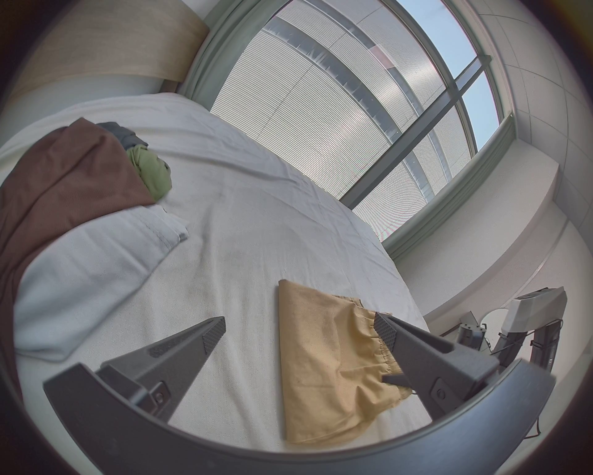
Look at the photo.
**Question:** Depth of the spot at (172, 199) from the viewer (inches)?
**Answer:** Somewhere near 9.6 in.

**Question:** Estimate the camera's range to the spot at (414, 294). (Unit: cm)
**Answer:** The spot at (414, 294) sits about 156.8 cm away.

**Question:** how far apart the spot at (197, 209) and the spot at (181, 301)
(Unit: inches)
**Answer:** Straight line: 7.0 in.

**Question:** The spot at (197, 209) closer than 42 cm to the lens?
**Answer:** Yes

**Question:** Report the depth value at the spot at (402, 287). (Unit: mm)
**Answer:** 891 mm, roughly.

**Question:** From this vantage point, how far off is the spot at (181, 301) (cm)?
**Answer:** The depth is 16.5 cm.

